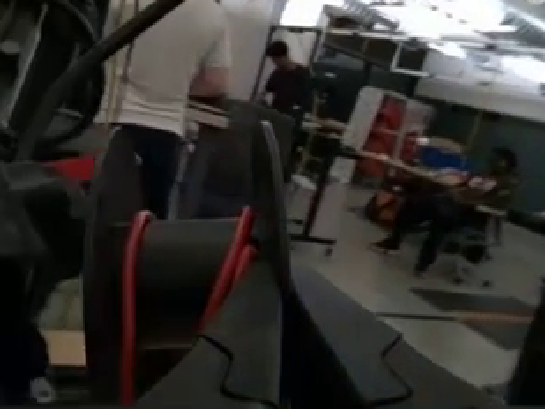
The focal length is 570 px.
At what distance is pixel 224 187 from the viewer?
10.254 feet

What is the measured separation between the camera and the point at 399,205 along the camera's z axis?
5.203 m

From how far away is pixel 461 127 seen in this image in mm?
5408

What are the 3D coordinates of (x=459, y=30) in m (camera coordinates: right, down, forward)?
(1.716, -1.609, 5.400)

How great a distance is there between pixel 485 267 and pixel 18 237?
16.828 feet

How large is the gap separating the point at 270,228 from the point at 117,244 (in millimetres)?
33

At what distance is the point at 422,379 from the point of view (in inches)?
2.50

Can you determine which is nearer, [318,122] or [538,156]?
[318,122]

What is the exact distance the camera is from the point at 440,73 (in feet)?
18.055

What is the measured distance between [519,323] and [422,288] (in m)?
0.697

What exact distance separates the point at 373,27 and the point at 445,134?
1.222 meters

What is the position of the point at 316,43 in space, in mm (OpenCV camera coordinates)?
(405, -1520, 5407)

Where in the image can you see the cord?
(233, 270)

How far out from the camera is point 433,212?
5.026 meters

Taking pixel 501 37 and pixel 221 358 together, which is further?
pixel 501 37

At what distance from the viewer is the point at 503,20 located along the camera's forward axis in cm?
527.9

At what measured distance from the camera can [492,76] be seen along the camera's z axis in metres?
5.364

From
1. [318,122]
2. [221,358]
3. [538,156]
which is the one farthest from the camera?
[538,156]
